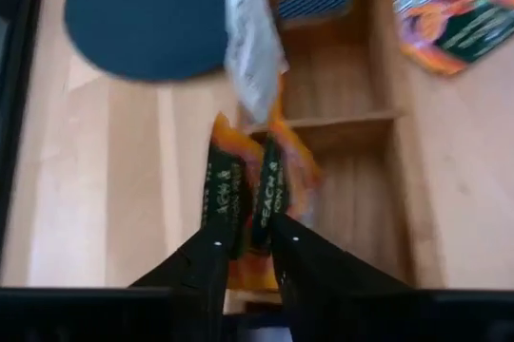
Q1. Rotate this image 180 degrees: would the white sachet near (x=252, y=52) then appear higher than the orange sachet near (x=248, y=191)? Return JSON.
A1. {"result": "no"}

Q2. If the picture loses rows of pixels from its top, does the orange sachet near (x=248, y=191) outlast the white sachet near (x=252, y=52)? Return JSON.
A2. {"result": "yes"}

